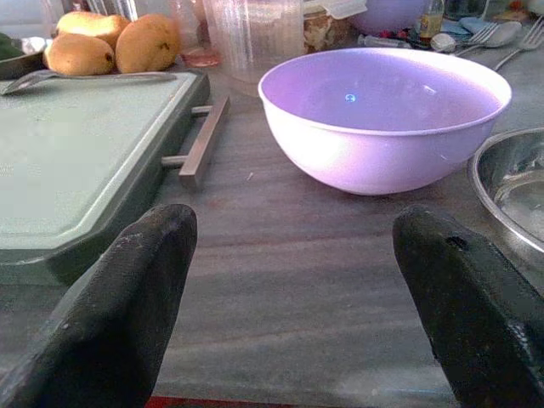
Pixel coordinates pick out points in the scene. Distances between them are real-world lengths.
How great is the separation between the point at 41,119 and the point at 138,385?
12.62 inches

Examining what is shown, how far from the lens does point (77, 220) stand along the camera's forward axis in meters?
0.184

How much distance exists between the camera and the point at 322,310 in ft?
0.501

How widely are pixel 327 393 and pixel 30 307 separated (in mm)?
145

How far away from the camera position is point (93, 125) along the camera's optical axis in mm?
285

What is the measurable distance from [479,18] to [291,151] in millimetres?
522

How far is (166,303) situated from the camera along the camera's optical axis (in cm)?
7.5

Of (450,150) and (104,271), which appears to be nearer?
(104,271)

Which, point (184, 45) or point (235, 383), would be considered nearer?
point (235, 383)

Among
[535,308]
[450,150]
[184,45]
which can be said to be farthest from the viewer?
[184,45]

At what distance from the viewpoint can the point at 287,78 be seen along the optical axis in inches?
9.27

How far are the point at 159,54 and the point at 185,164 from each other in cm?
26.5

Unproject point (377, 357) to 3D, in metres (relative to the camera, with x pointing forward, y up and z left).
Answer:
(0.135, -0.061, -0.042)

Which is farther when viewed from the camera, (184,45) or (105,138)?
(184,45)

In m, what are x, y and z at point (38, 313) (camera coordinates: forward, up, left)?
(0.163, -0.053, 0.112)

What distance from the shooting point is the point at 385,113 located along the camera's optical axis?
0.824 ft

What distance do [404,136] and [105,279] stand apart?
130 millimetres

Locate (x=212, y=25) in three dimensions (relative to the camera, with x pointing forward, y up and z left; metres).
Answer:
(0.379, 0.197, 0.066)

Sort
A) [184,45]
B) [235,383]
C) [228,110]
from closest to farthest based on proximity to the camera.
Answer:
[235,383] → [228,110] → [184,45]

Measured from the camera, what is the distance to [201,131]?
0.274 meters

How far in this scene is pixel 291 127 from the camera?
0.571ft

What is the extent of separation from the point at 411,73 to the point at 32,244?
0.849 ft

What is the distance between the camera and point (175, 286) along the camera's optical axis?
0.082 metres
